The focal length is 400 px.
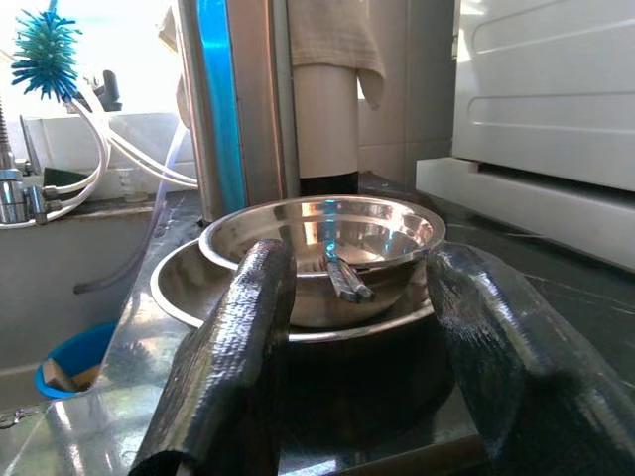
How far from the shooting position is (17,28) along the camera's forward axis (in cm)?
38.5

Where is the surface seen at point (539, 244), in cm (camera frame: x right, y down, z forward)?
(19.5, 1.4, 33.6)

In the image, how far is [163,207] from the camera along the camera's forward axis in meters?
0.529

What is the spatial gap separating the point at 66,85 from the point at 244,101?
19.4 centimetres

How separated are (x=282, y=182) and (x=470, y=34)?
0.312 meters

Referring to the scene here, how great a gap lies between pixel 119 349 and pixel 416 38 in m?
0.654

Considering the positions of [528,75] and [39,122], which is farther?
[39,122]

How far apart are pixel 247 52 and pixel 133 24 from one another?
32.3 cm

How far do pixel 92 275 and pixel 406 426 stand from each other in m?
0.545

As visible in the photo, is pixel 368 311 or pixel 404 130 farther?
pixel 404 130

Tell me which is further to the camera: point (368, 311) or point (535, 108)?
point (535, 108)

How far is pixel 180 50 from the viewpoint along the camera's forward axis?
37.3cm

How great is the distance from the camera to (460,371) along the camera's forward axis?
0.079 metres

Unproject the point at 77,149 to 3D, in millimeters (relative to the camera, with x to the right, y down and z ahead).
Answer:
(-351, -117, 564)

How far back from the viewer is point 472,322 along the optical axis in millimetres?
73

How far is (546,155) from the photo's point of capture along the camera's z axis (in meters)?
0.392

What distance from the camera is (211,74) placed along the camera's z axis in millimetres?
368

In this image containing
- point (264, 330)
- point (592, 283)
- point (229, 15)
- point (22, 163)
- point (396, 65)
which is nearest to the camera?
point (264, 330)

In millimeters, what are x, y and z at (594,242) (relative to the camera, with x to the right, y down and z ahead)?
(252, 13, 345)

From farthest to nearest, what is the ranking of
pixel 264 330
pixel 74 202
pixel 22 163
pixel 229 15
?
pixel 22 163 → pixel 74 202 → pixel 229 15 → pixel 264 330

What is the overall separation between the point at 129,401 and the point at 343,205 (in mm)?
178

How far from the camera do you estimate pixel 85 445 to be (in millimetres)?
155

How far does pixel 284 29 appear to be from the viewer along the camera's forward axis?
365 mm
